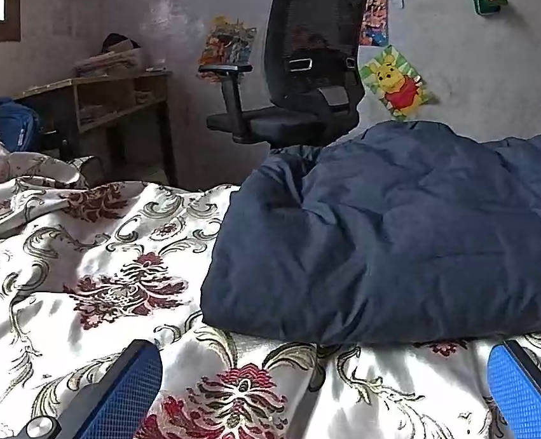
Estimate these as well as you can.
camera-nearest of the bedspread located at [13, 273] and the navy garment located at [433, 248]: The navy garment.
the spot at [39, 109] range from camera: 884 mm.
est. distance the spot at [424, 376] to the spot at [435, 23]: 2073 mm.
